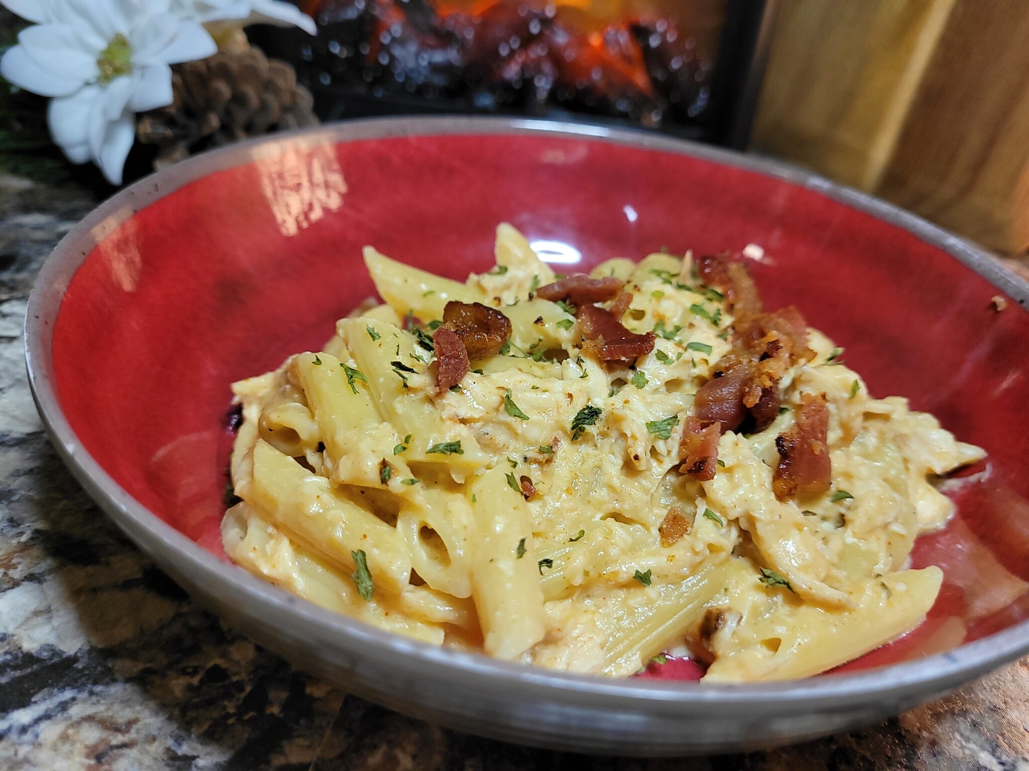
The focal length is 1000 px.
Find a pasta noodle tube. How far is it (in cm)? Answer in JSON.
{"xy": [827, 630], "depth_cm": 17.9}
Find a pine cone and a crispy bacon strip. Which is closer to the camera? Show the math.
Pine cone: pixel (224, 104), depth ≈ 29.4 cm
Crispy bacon strip: pixel (754, 370), depth ≈ 20.8 cm
Comparison: 20.8 < 29.4
Answer: crispy bacon strip
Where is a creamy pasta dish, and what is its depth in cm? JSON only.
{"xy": [593, 471], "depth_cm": 19.4}
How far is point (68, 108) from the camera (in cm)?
27.0
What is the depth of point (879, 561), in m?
0.196
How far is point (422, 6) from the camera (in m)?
0.379
